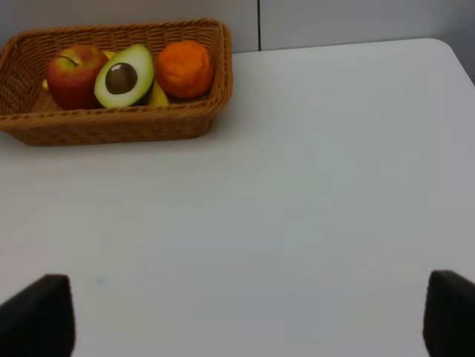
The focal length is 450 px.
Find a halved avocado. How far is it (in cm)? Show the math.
Location: (126, 79)
Edges: (96, 77), (153, 74)
Span in pixels = √((153 − 96)² + (77 − 74)²) = 57 px
Actual span ≈ 6.6 cm
Distance = focal length × actual span / span in pixels = 450 × 6.6 / 57 = 52.1 cm
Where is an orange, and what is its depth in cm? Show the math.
Location: (183, 67)
Edges: (179, 41), (189, 98)
Span in pixels = √((189 − 179)² + (98 − 41)²) = 58 px
Actual span ≈ 7.1 cm
Distance = focal length × actual span / span in pixels = 450 × 7.1 / 58 = 55.1 cm
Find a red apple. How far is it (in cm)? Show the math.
Location: (73, 70)
Edges: (46, 77), (96, 77)
Span in pixels = 96 − 46 = 50 px
Actual span ≈ 5.7 cm
Distance = focal length × actual span / span in pixels = 450 × 5.7 / 50 = 51.3 cm
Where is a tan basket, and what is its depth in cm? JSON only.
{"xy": [30, 115], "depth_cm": 49.9}
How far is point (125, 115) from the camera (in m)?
0.494
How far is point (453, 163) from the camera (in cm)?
51.9
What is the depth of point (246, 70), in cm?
65.3
